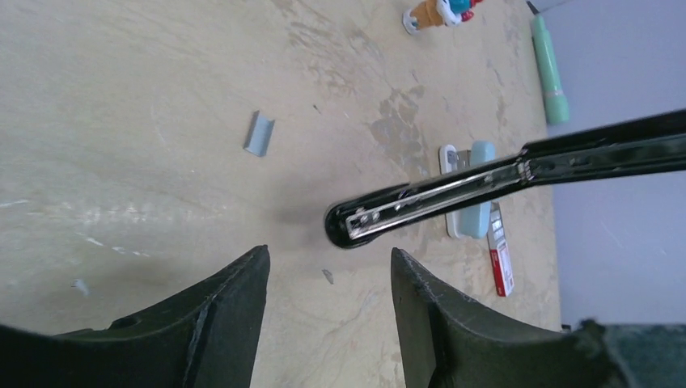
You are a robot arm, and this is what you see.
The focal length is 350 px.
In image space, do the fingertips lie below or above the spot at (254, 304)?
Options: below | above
above
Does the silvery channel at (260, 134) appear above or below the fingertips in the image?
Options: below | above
above
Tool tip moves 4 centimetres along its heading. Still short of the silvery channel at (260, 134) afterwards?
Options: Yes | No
Yes
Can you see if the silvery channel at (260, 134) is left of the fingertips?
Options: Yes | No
Yes
